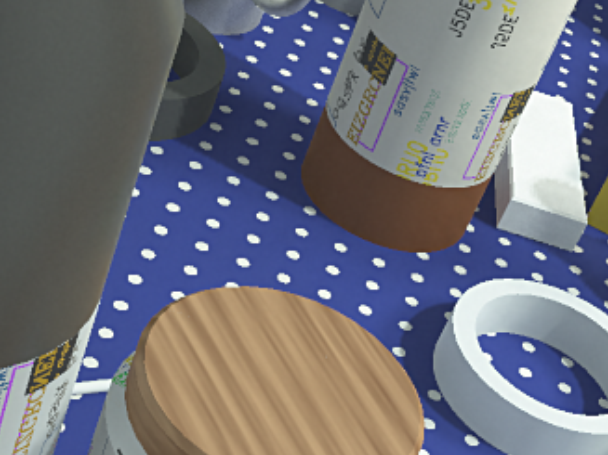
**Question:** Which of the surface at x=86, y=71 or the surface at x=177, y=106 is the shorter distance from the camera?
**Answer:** surface at x=86, y=71

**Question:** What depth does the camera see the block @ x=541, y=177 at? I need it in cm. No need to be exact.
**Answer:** 75

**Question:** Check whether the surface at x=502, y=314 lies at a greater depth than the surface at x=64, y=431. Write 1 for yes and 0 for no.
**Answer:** 1

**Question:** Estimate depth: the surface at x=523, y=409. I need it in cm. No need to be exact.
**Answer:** 59

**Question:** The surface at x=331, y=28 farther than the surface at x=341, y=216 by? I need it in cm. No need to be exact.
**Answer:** 16

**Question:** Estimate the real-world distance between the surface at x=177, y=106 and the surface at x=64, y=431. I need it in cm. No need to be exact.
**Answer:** 21

